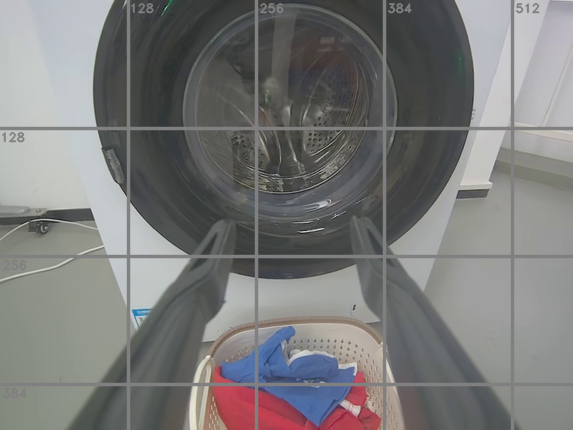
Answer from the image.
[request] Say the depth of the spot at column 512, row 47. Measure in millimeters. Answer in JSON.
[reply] {"value_mm": 949}
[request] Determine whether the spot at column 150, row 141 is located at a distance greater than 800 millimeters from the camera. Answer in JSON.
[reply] {"value": false}
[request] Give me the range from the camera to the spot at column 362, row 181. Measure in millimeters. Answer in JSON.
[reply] {"value_mm": 488}
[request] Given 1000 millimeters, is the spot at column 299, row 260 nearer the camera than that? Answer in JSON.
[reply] {"value": true}
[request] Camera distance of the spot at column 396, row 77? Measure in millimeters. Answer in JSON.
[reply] {"value_mm": 375}
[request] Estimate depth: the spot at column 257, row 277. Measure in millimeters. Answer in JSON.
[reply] {"value_mm": 508}
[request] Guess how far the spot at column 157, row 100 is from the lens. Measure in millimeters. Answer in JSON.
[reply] {"value_mm": 375}
